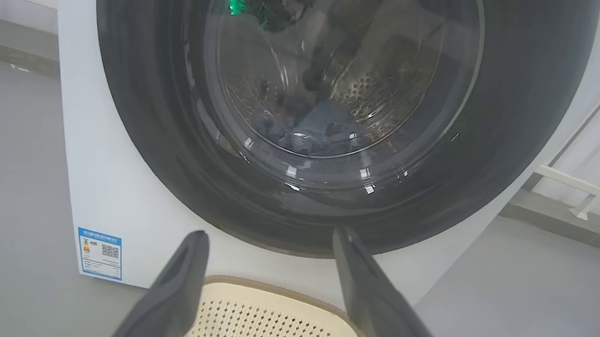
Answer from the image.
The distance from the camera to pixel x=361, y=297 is 74 mm.
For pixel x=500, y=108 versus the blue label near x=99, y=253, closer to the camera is pixel x=500, y=108.
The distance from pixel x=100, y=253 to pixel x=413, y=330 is 558 mm.
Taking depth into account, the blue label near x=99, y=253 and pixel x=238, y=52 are 393 mm apart.
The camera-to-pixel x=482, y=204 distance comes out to 406 mm.
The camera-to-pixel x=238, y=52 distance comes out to 361 mm.
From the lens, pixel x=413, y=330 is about 62 mm away.
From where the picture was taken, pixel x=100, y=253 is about 482 mm away.
